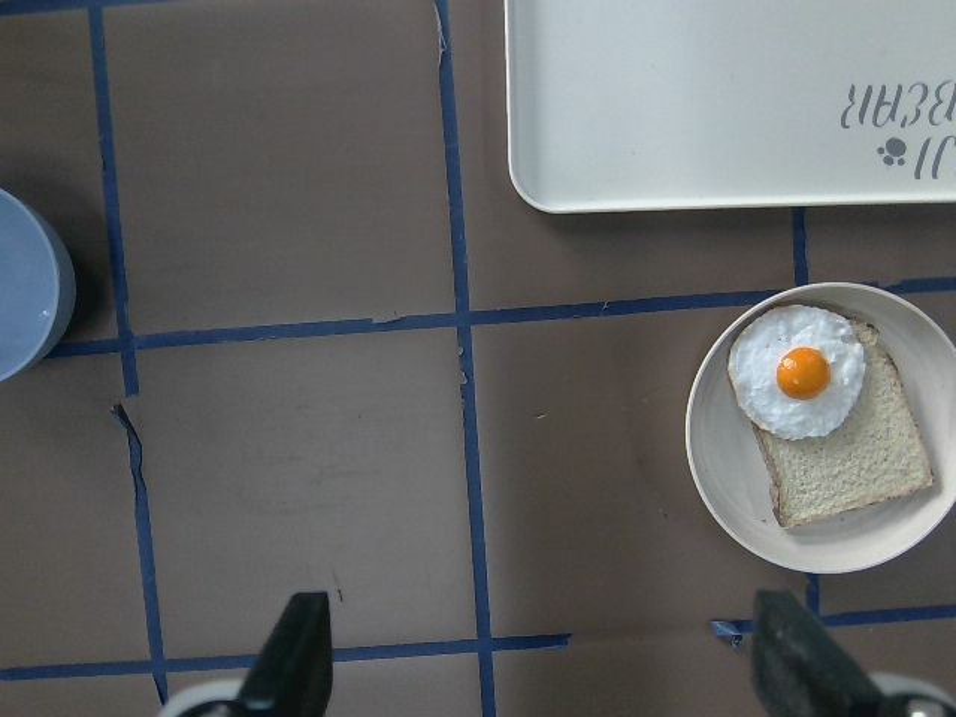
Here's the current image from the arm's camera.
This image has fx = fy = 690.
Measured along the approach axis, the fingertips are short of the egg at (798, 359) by 30.2 centimetres.
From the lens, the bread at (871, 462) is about 47.4 centimetres away.
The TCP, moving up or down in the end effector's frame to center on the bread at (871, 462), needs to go 4.7 centimetres down.
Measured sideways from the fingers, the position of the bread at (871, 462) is 25.2 centimetres to the right.
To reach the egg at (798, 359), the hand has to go right.
